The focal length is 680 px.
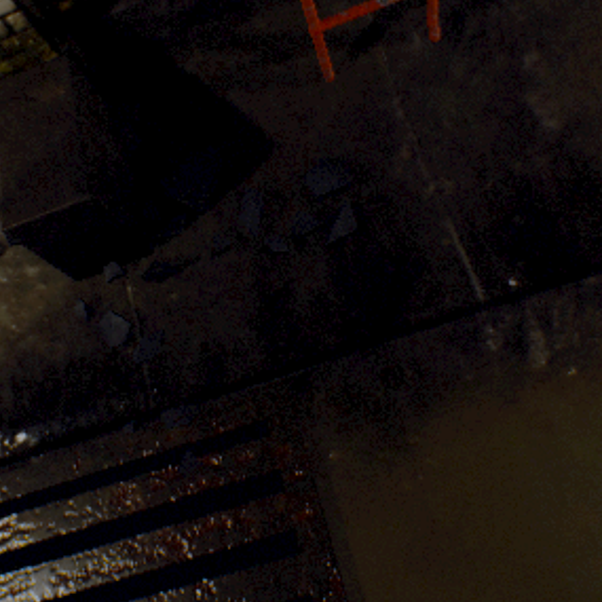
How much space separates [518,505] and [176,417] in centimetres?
120

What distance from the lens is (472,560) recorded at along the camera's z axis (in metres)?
2.33

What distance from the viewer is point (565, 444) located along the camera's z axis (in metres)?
2.37

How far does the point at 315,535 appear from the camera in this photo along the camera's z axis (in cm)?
239

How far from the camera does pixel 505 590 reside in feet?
7.51

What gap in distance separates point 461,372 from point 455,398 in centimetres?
9

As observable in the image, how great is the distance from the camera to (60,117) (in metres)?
2.33

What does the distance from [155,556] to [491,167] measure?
184 centimetres

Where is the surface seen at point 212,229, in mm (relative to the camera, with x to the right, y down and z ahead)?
(-364, -300, 2663)

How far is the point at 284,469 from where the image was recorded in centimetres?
248

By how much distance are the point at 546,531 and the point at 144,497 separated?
1.35 meters

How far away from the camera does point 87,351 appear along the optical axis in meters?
2.66

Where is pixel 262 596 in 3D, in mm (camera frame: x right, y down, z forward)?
(-143, 946, 2390)

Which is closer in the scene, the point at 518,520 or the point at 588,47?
the point at 518,520

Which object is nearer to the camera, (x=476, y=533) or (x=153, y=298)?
(x=476, y=533)

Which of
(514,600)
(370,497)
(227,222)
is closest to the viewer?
(514,600)

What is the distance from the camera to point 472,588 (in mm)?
2309

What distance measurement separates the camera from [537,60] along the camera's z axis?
254 centimetres

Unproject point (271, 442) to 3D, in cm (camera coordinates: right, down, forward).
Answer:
(-12, 49, 253)

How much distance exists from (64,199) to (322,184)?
37.6 inches

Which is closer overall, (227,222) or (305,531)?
(305,531)

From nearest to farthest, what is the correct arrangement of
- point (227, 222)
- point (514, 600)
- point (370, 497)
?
point (514, 600) → point (370, 497) → point (227, 222)

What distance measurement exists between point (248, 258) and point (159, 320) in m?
0.42
